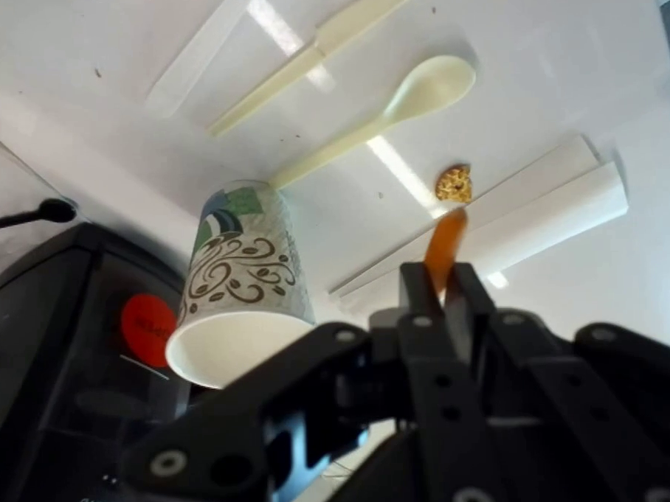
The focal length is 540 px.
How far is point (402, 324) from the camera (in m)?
0.13
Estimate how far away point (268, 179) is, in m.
0.36
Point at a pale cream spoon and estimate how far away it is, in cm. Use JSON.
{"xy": [432, 89], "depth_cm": 31.6}
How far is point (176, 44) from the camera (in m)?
0.28
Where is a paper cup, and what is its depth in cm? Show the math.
Pixel: (248, 264)
Edges: (188, 272), (311, 305)
Size in pixels = sqrt((311 - 188)^2 + (305 - 272)^2) = 127 px
True size: about 7.3 cm
Depth = focal length * true size / size in pixels = 540 * 7.3 / 127 = 31.0 cm
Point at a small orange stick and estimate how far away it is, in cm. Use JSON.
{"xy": [446, 241], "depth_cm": 16.9}
